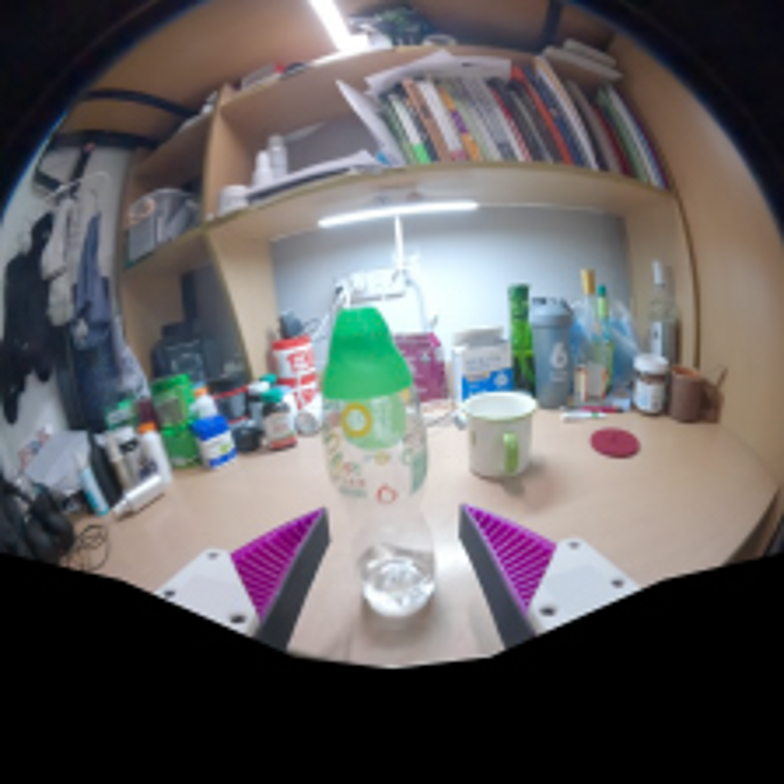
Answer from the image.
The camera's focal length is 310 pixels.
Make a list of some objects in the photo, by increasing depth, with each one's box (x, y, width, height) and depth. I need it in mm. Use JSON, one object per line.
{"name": "clear bottle with green cap", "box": [322, 308, 112, 308], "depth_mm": 160}
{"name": "white mug", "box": [462, 392, 77, 88], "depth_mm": 346}
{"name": "red round coaster", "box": [592, 427, 48, 31], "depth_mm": 383}
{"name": "gray shaker bottle", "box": [528, 298, 46, 112], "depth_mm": 504}
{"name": "green cylindrical can", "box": [508, 284, 28, 108], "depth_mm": 605}

